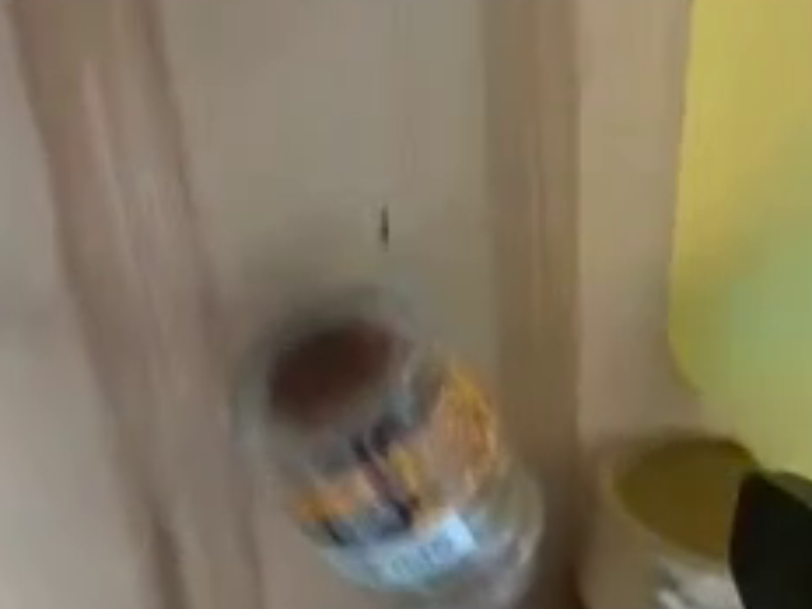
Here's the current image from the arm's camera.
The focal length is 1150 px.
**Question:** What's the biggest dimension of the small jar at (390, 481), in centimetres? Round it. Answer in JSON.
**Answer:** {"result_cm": 7}

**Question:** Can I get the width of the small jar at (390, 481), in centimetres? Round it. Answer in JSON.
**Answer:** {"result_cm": 4}

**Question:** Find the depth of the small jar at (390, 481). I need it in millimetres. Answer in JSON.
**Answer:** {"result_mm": 192}

